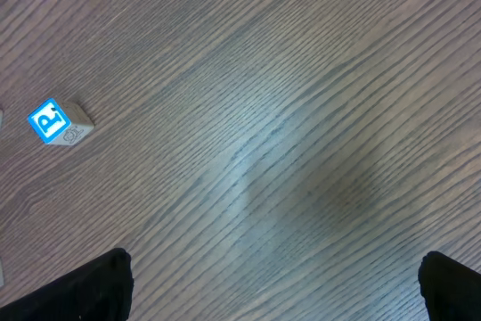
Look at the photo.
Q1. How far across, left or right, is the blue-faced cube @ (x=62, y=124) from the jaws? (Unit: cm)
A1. left by 19.2

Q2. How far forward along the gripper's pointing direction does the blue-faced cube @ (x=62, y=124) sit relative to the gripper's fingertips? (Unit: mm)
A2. 165

